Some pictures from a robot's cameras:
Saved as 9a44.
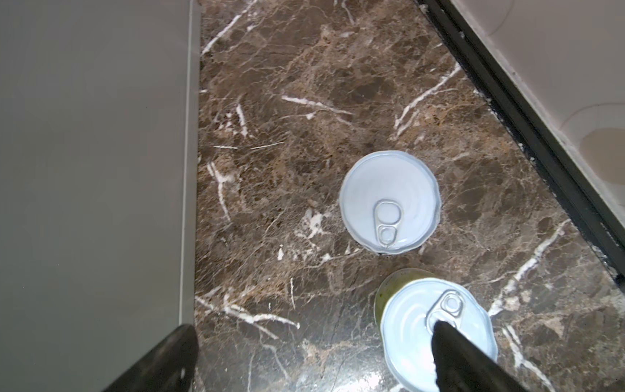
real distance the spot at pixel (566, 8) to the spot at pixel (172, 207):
40.9 centimetres.
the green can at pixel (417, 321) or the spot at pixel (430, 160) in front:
The green can at pixel (417, 321).
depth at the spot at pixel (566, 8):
21.9 centimetres.
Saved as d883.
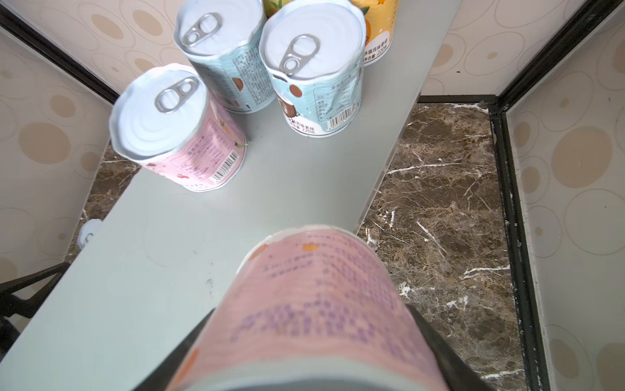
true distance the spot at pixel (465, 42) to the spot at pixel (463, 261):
44.1 centimetres.
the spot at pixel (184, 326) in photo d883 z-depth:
16.8 centimetres.
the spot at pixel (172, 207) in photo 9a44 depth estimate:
24.7 centimetres.
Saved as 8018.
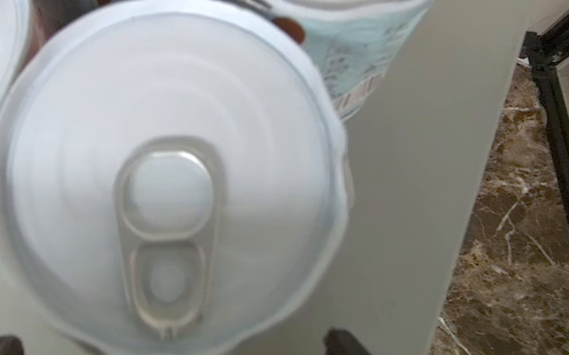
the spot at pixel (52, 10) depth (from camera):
12.7 centimetres.
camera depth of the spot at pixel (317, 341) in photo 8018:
13.9 centimetres.
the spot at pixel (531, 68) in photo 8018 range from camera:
65.0 centimetres.
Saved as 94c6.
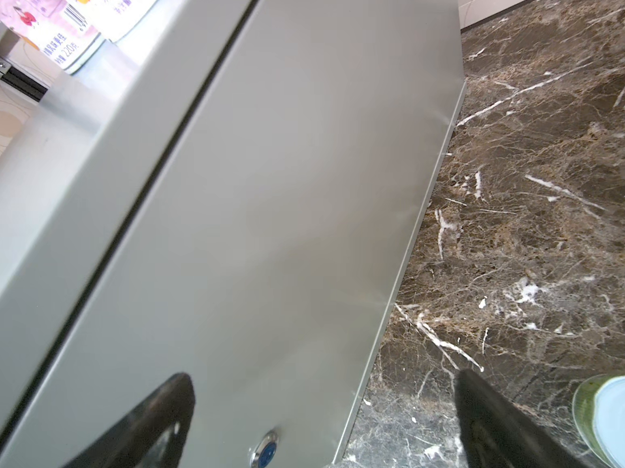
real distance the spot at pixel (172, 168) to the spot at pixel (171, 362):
8.5 centimetres.
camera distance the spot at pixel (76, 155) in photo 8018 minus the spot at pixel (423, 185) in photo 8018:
-7.9 centimetres.
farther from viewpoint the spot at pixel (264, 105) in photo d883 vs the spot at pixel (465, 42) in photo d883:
The spot at pixel (465, 42) in photo d883.
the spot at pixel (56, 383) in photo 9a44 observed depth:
14.1 centimetres.
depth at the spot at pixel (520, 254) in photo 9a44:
21.8 centimetres.
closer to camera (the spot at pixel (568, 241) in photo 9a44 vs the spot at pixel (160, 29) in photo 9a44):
The spot at pixel (568, 241) in photo 9a44.
